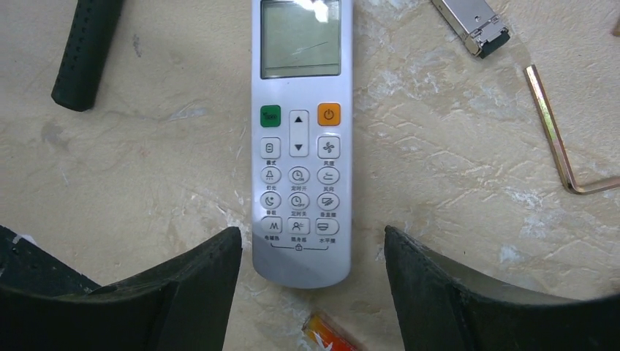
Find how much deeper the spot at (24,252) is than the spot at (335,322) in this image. ~3.9 centimeters
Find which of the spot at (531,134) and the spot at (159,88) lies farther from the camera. the spot at (159,88)
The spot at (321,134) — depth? ~13.7 centimeters
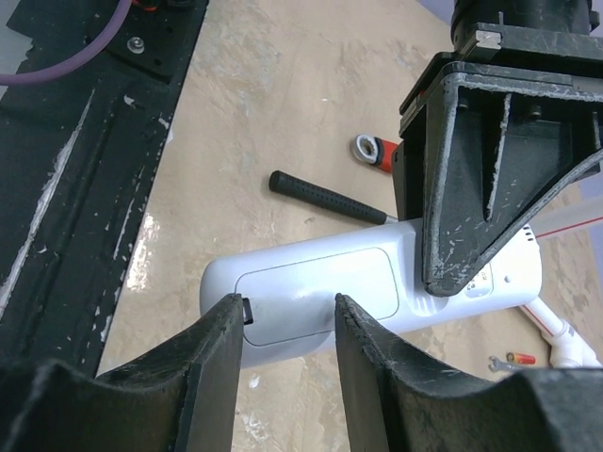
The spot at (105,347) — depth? ~25.6 centimeters
